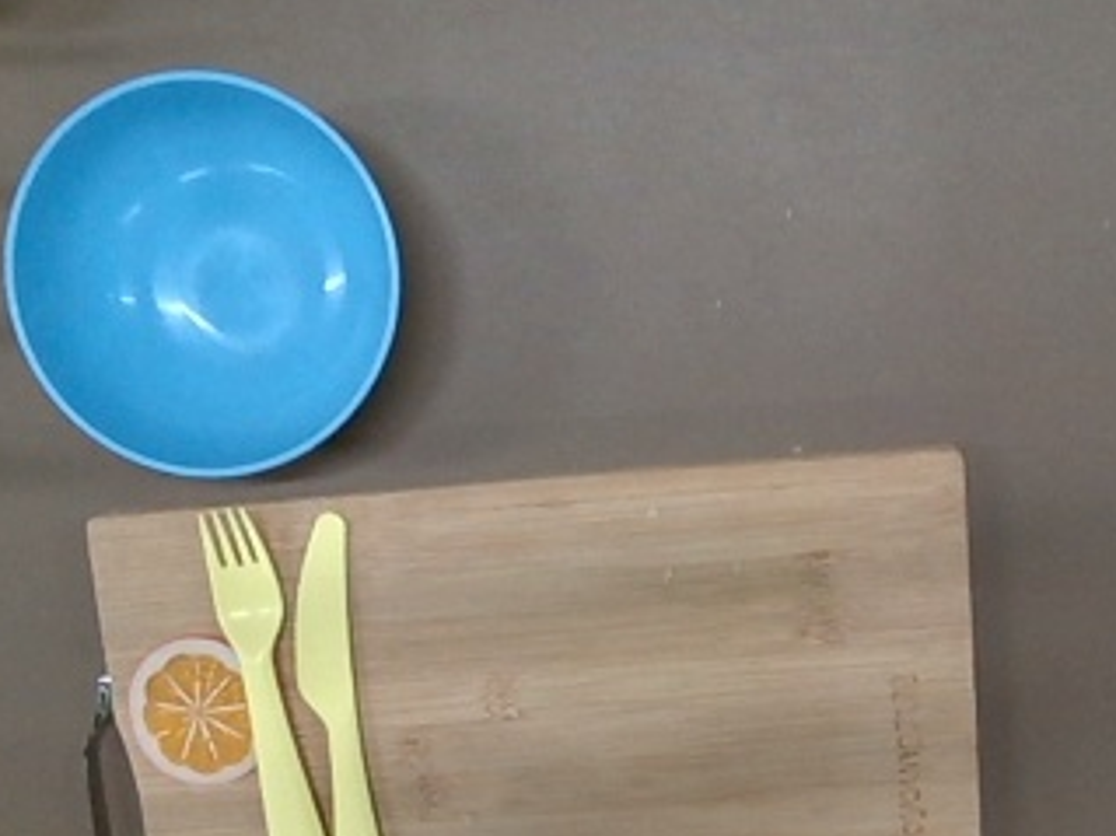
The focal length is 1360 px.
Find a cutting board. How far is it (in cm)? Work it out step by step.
Location: (564, 767)
Edge pixels: (140, 802), (975, 746)
Apparent size = √((975 - 140)² + (802 - 746)²) = 837 px
Physical size ≈ 32.2 cm
Distance from the camera = focal length · physical size / apparent size = 1360 · 32.2 / 837 = 52.3 cm
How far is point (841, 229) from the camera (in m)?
0.498
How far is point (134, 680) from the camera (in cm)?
51.7
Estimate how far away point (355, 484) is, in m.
0.518
